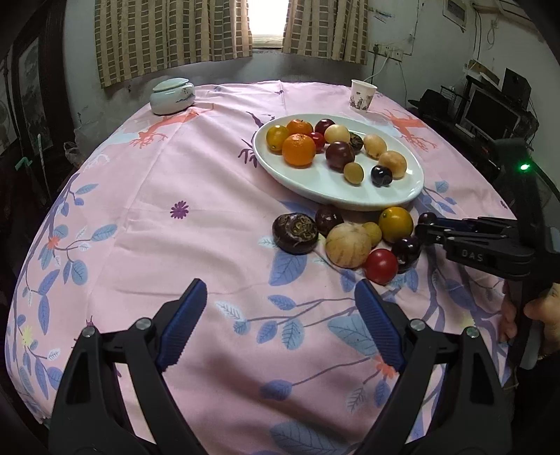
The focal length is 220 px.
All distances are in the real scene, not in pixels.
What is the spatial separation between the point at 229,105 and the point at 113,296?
0.483 meters

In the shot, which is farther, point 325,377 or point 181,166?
point 181,166

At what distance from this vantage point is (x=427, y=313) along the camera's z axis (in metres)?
0.151

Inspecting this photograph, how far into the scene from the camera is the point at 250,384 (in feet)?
0.378

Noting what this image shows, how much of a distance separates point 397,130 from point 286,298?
459 mm

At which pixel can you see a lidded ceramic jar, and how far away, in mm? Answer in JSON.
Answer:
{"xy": [172, 95], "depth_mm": 442}

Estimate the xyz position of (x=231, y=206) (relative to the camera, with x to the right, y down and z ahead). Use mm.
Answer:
(-56, -18, 241)

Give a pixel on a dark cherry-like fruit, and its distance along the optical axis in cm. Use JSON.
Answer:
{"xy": [381, 175], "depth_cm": 25.7}

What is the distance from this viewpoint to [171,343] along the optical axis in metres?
0.067

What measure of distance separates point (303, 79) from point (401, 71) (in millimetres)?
664

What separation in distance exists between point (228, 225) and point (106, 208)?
18.8 centimetres

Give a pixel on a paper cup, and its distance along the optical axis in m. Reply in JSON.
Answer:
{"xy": [363, 95], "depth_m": 0.456}

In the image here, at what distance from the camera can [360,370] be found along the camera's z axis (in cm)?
12.2

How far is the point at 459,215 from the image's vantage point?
247 mm

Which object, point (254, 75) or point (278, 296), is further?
point (254, 75)

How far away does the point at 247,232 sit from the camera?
8.52 inches

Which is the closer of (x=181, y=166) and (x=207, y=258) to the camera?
(x=207, y=258)

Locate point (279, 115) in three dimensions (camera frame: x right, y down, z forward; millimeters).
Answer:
(-1, -238, 439)

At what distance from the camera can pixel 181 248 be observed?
19.9cm

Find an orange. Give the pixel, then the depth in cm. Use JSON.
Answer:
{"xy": [298, 149], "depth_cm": 26.7}

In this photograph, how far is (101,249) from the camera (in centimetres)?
18.5
